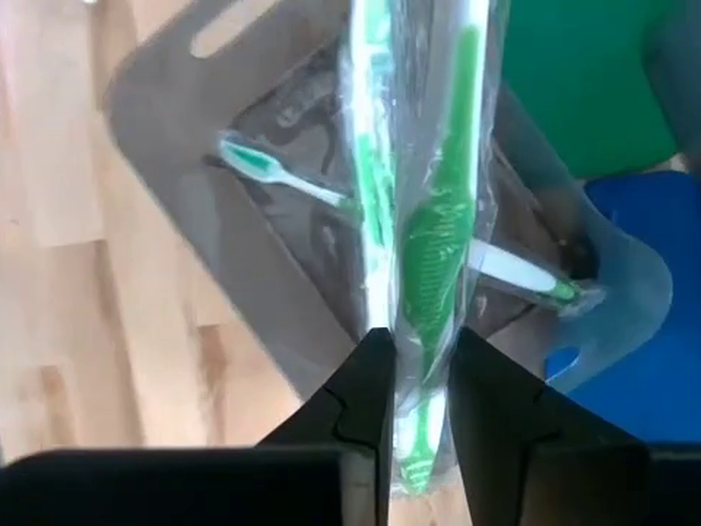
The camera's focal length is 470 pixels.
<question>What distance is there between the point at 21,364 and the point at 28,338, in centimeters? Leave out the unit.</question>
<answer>1.7</answer>
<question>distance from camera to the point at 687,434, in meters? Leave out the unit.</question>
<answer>0.236</answer>
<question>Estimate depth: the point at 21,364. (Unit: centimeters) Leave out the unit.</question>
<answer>29.4</answer>
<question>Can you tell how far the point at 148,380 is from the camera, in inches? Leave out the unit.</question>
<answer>11.1</answer>
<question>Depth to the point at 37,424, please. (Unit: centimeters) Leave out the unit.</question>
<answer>29.6</answer>
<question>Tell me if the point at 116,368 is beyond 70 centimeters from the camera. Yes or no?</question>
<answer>No</answer>
